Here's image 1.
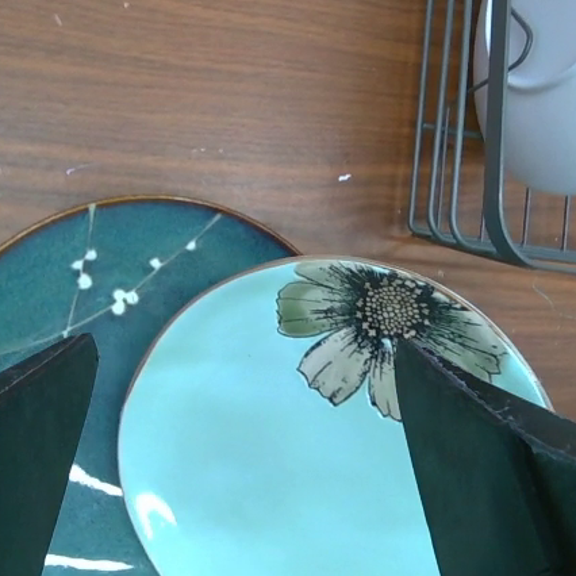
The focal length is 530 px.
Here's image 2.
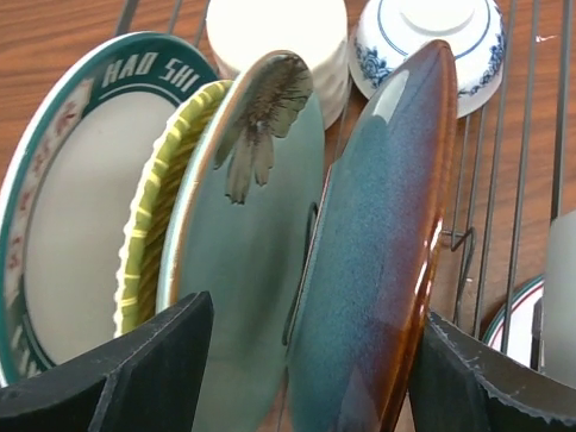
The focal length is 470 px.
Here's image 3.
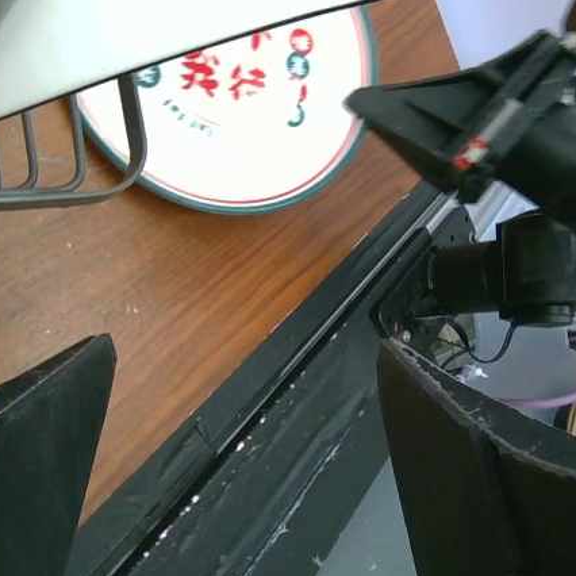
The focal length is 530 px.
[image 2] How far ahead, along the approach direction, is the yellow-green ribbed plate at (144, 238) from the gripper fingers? around 0.018 m
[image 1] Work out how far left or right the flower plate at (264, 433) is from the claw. 0.004 m right
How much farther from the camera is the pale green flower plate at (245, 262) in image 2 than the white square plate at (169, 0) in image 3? 0.105 m
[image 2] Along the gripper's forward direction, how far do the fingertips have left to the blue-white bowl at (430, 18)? around 0.216 m
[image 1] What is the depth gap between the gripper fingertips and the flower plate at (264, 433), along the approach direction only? around 0.028 m
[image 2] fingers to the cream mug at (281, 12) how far around 0.191 m
